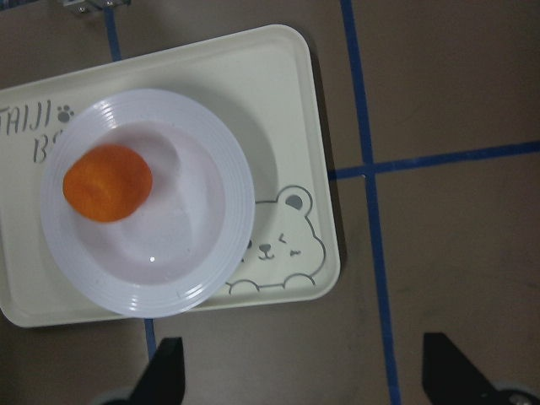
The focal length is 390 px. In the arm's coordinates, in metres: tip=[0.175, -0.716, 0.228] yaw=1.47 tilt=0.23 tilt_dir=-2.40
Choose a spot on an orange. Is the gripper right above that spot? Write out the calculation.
Orange: at (107, 183)
Spot straight below the gripper: (325, 271)
Error right in the picture ≈ -0.181 m
Error up in the picture ≈ 0.086 m
Picture right, in the arm's axes = (cos(yaw), sin(yaw)) = (cos(1.47), sin(1.47)) = (0.101, 0.995)
Picture up, in the arm's axes = (-sin(yaw), cos(yaw)) = (-0.995, 0.101)
Move = error right × picture right + error up × picture up = -0.181 × (0.101, 0.995) + 0.086 × (-0.995, 0.101) = (-0.104, -0.171) m
Goal = tip + move = (0.175, -0.716) + (-0.104, -0.171) = (0.071, -0.887) m
Distance to move = √((-0.104)² + (-0.171)²) = 0.200 m
Lined up (within 0.02 m)? 0.200 ≥ 0.02, so no
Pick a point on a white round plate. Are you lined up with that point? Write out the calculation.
White round plate: at (153, 263)
Spot straight below the gripper: (325, 271)
Error right in the picture ≈ -0.178 m
Error up in the picture ≈ 0.008 m
Picture right, in the arm's axes = (cos(yaw), sin(yaw)) = (cos(1.47), sin(1.47)) = (0.101, 0.995)
Picture up, in the arm's axes = (-sin(yaw), cos(yaw)) = (-0.995, 0.101)
Move = error right × picture right + error up × picture up = -0.178 × (0.101, 0.995) + 0.008 × (-0.995, 0.101) = (-0.026, -0.176) m
Goal = tip + move = (0.175, -0.716) + (-0.026, -0.176) = (0.149, -0.892) m
Distance to move = √((-0.026)² + (-0.176)²) = 0.178 m
Lined up (within 0.02 m)? 0.178 ≥ 0.02, so no
